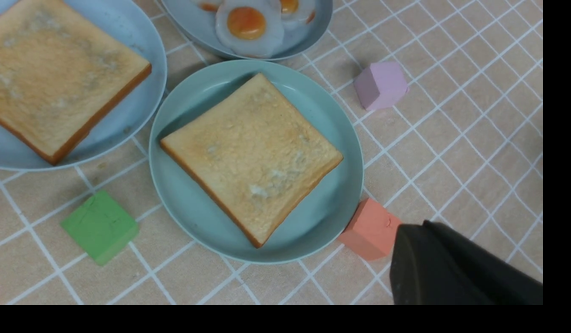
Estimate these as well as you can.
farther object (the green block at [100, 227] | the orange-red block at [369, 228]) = orange-red block
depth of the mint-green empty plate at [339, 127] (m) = 0.367
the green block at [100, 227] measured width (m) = 0.042
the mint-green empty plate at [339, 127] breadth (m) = 0.184
